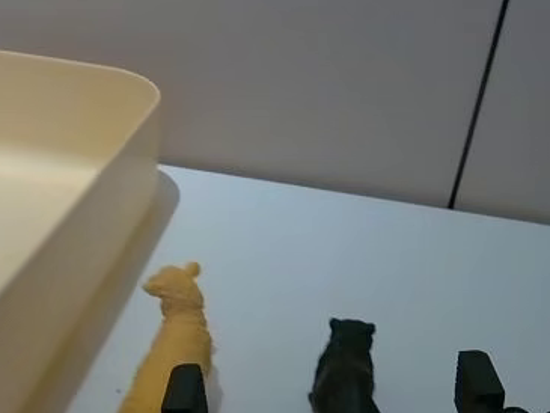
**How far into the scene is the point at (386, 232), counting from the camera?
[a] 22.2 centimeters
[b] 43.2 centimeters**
b

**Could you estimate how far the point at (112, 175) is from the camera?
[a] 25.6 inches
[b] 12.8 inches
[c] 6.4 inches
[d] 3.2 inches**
b

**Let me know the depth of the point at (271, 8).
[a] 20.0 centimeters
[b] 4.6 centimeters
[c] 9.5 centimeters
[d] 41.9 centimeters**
d

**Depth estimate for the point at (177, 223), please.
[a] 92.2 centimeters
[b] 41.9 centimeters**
b

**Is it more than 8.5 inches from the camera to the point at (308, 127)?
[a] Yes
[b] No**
a

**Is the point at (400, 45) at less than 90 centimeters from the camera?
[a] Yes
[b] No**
a

